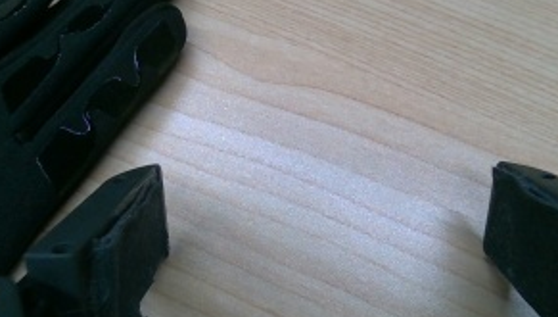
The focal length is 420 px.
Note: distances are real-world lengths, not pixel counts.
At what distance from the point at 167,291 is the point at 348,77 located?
0.079 metres

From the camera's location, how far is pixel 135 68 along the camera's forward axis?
0.398 feet

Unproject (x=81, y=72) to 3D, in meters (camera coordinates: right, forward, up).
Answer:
(-0.057, 0.121, 0.025)

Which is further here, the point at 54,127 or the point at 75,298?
the point at 54,127

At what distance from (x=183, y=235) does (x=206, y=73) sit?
5.2 centimetres

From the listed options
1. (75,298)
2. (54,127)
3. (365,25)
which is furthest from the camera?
(365,25)

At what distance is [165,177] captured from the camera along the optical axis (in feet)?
0.370

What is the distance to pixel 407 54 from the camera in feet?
0.434

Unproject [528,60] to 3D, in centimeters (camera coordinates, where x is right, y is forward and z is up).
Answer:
(8.0, 13.0, 3.1)

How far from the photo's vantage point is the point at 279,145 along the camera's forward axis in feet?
0.384

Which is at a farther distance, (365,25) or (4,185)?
(365,25)

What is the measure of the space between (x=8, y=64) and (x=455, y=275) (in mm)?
132

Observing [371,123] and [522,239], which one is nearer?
[522,239]

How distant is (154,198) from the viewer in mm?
82

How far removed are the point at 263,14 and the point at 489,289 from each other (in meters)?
0.107

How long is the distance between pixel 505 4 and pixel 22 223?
16.3cm

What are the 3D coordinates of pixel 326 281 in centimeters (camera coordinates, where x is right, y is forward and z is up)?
(1.1, 9.8, -2.9)

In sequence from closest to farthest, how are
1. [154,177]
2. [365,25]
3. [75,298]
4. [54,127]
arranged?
[75,298] < [154,177] < [54,127] < [365,25]

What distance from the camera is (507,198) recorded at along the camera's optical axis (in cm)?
8.1

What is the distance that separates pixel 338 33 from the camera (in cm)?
13.7

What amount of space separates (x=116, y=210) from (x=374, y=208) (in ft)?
0.209

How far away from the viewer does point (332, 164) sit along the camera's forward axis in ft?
0.373

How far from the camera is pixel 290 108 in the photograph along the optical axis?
0.404ft
